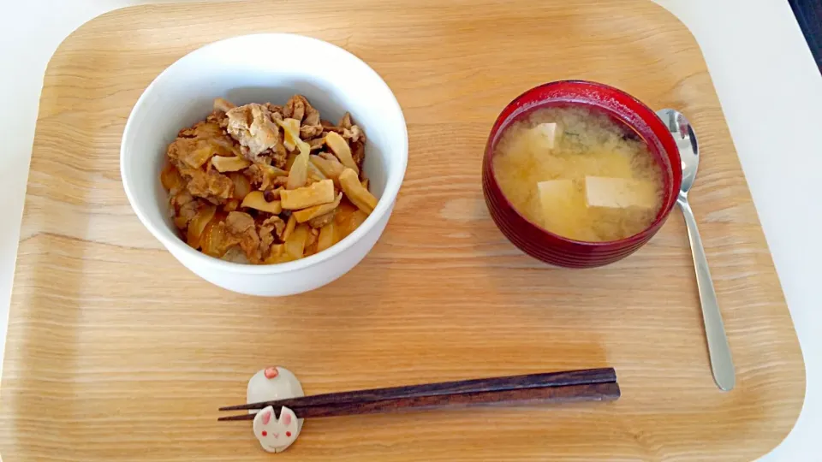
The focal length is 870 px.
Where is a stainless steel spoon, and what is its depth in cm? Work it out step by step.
Pixel: (698, 252)
Endpoints: (675, 111), (726, 388)
Span in the image = sqrt((726 - 675)^2 + (388 - 111)^2) = 282 px
Real span ≈ 16.0 cm
Distance = focal length * real span / span in the image = 870 * 16.0 / 282 = 49.4 cm
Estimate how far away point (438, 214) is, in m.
0.512
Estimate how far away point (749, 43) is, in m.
0.633
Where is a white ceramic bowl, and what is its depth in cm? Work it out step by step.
Pixel: (274, 85)
Endpoints: (120, 150), (408, 137)
Span in the image = sqrt((408 - 120)^2 + (150 - 137)^2) = 288 px
Real span ≈ 15.8 cm
Distance = focal length * real span / span in the image = 870 * 15.8 / 288 = 47.7 cm
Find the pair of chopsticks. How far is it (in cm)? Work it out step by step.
Pixel: (450, 395)
Endpoints: (221, 409), (618, 385)
Span in the image = sqrt((618 - 221)^2 + (409 - 385)^2) = 398 px
Real span ≈ 20.8 cm
Distance = focal length * real span / span in the image = 870 * 20.8 / 398 = 45.5 cm
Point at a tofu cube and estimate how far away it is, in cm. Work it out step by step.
Pixel: (619, 192)
Endpoints: (585, 190), (656, 196)
Span in the image = sqrt((656 - 585)^2 + (196 - 190)^2) = 71 px
Real span ≈ 4.0 cm
Distance = focal length * real span / span in the image = 870 * 4.0 / 71 = 49.0 cm
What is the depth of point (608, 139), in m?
0.497
